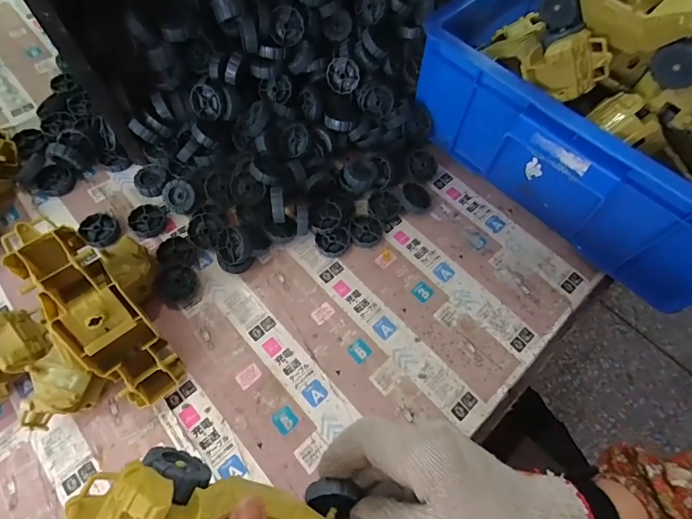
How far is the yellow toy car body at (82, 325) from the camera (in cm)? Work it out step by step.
Edges: (30, 221), (155, 401)
Actual span ~ 18.6 cm
Apparent span = sqrt((155 - 30)**2 + (401 - 221)**2) = 219 px
Focal length ~ 390 px
Depth = focal length * actual span / apparent span = 390 * 18.6 / 219 = 33.1 cm
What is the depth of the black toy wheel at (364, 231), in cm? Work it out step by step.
Edges: (349, 230), (383, 231)
Actual span ~ 3.9 cm
Apparent span = sqrt((383 - 349)**2 + (231 - 230)**2) = 34 px
Depth = focal length * actual span / apparent span = 390 * 3.9 / 34 = 44.7 cm
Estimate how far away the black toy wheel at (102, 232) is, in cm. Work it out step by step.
Edges: (77, 230), (121, 230)
Actual span ~ 4.9 cm
Apparent span = 121 - 77 = 44 px
Depth = focal length * actual span / apparent span = 390 * 4.9 / 44 = 43.4 cm
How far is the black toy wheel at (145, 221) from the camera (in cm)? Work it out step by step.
Edges: (127, 221), (168, 221)
Actual span ~ 4.5 cm
Apparent span = 168 - 127 = 41 px
Depth = focal length * actual span / apparent span = 390 * 4.5 / 41 = 42.8 cm
